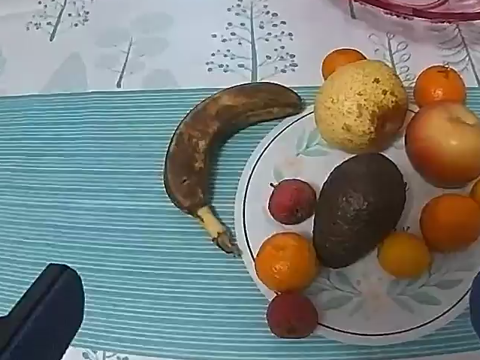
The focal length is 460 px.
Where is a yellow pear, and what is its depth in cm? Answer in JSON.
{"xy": [361, 107], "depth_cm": 31.7}
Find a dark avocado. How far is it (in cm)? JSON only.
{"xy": [359, 210], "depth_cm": 29.3}
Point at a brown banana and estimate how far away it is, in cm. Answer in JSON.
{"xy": [211, 140], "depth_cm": 35.3}
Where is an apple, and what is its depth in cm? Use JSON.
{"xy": [448, 144], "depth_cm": 30.8}
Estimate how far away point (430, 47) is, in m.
0.43
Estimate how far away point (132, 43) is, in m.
0.45
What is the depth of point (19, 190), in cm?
36.0
